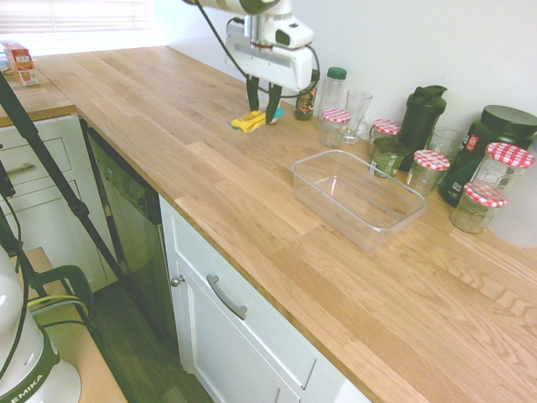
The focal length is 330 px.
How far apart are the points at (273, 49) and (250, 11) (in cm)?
11.7
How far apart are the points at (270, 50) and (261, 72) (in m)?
0.050
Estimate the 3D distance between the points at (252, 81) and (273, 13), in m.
0.154
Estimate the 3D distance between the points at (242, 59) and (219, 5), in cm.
15.8
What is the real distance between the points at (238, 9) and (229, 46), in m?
0.181
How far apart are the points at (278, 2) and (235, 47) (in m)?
0.171
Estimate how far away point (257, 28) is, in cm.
58.8
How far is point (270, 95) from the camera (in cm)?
68.5
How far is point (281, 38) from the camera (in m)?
0.580
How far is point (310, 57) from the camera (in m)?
0.607
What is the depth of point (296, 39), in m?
0.568
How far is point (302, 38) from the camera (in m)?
0.576
